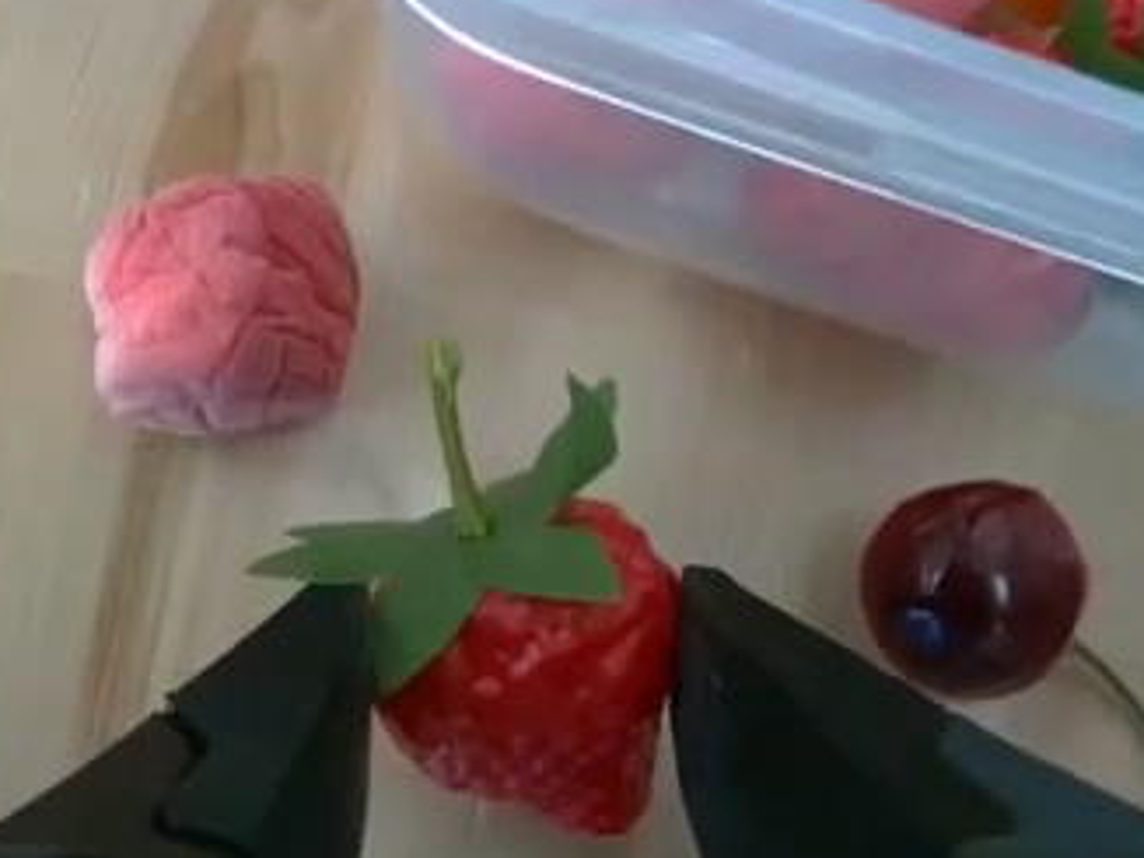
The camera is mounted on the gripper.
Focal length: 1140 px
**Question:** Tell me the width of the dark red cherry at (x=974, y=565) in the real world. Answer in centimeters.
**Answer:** 2.2 centimeters

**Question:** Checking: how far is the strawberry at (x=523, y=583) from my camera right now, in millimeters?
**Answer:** 101 millimeters

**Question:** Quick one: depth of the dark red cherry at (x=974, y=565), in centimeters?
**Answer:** 11.4 centimeters

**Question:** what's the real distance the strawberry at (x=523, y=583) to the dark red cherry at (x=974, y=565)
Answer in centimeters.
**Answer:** 4.9 centimeters

